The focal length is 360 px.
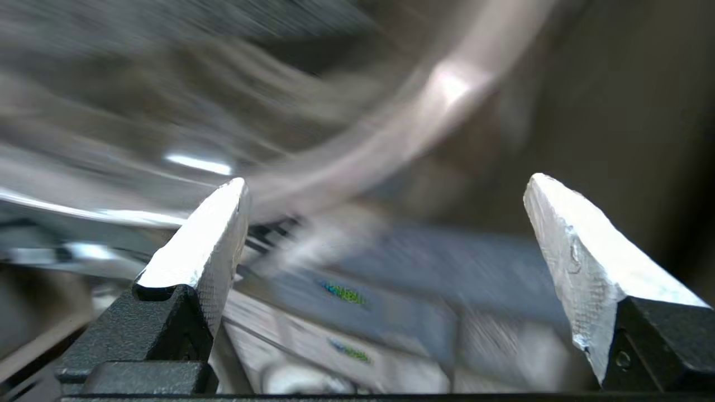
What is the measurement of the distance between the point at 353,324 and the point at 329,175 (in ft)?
0.77

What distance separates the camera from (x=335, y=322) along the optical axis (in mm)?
539

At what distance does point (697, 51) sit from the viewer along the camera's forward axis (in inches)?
8.88

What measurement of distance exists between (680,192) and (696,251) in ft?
0.24

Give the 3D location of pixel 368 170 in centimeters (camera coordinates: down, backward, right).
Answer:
(-3.3, -37.7, 1.0)

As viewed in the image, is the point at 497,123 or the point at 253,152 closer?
the point at 497,123

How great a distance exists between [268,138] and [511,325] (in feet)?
1.16

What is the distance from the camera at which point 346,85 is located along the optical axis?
1.206 ft

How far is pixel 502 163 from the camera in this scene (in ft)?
1.02

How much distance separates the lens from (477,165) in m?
0.32

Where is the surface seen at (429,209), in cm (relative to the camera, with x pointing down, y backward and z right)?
(0.8, -36.5, 7.1)

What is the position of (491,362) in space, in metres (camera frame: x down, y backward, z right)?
(0.196, -0.439, 0.160)

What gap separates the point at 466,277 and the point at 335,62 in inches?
10.18

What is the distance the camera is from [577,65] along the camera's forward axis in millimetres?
252

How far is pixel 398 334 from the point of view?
1.593 ft

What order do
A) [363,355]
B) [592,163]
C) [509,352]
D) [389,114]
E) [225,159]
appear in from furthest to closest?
[363,355], [225,159], [509,352], [389,114], [592,163]

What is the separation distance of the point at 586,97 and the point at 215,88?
1.303ft

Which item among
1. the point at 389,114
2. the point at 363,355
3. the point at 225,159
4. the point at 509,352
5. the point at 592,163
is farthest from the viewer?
the point at 363,355

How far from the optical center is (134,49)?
467 mm

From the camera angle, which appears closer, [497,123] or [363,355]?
[497,123]

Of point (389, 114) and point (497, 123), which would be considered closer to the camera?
point (497, 123)

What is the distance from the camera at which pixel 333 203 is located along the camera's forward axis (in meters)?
0.42

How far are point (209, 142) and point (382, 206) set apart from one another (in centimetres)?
25.6
